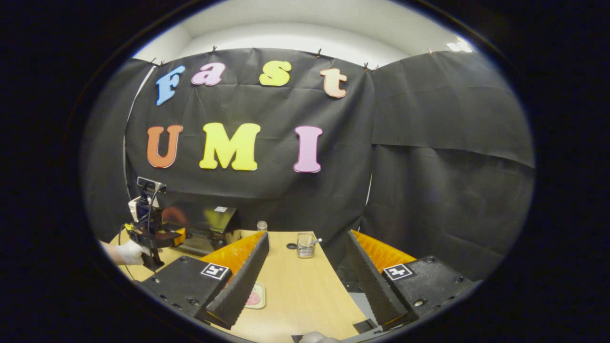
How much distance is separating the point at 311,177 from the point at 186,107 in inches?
37.28

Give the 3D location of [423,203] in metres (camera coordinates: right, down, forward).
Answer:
(0.518, 0.140, 0.504)

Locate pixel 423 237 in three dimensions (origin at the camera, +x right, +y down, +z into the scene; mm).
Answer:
(521, 308, 462)

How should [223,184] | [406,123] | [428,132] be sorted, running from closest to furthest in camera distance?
[428,132]
[406,123]
[223,184]

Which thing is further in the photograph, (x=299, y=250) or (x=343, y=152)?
(x=343, y=152)

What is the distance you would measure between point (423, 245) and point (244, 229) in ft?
3.10

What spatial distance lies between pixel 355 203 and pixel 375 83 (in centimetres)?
97.1

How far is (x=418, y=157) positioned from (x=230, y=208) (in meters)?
0.88

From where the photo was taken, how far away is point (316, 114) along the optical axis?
2.644ft

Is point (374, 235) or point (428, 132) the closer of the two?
point (428, 132)

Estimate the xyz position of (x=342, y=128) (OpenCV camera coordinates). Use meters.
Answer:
(0.219, -0.312, 0.842)

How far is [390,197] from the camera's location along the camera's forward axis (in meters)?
0.71

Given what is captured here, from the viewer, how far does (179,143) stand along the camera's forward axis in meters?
0.66

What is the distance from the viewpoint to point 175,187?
660 mm

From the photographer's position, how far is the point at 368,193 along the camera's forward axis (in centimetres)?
90.5

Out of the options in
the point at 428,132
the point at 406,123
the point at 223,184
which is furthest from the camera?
the point at 223,184

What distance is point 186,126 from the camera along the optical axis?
656mm

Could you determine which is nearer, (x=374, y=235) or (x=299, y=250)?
(x=299, y=250)

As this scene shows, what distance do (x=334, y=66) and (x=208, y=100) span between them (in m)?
0.87

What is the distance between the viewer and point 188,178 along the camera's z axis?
69.7 centimetres

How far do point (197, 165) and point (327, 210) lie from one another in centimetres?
82.0

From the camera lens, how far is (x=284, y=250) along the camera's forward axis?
1.989ft

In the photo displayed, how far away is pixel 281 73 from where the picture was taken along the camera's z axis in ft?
2.42
